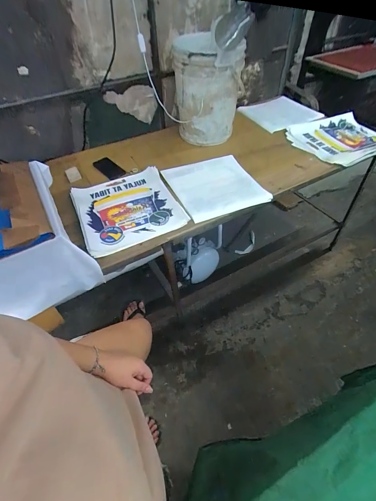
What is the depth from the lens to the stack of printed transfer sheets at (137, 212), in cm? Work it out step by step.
Edges: (84, 242), (185, 211)
True size parallel to the image plane ≈ 38.3 cm
Apparent size = √((185 - 84)² + (242 - 211)²) = 106 px
Focal length ≈ 260 px
Depth = focal length × true size / apparent size = 260 × 38.3 / 106 = 93.9 cm
